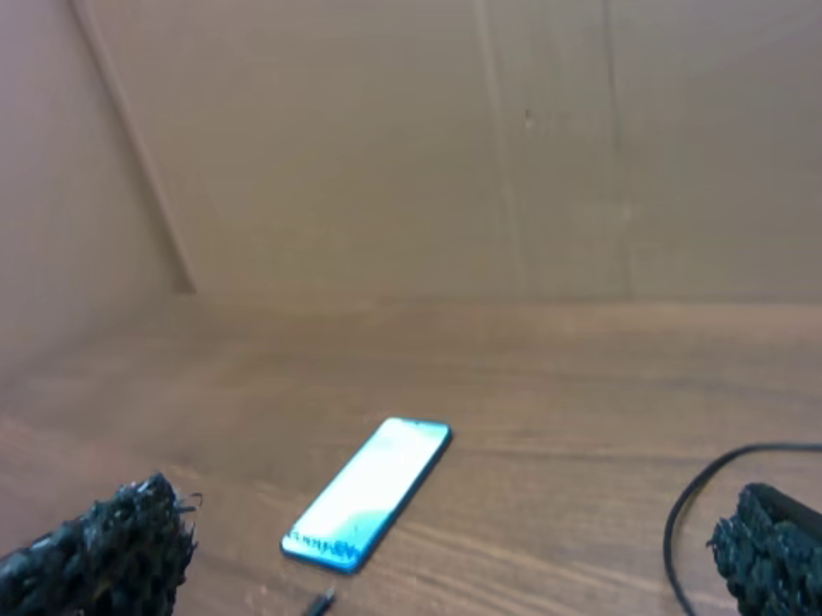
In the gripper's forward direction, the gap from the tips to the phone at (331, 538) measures 23.3 centimeters.
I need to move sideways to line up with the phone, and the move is 10.2 centimeters to the left.
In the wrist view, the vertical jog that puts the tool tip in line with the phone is 26.0 centimeters down.
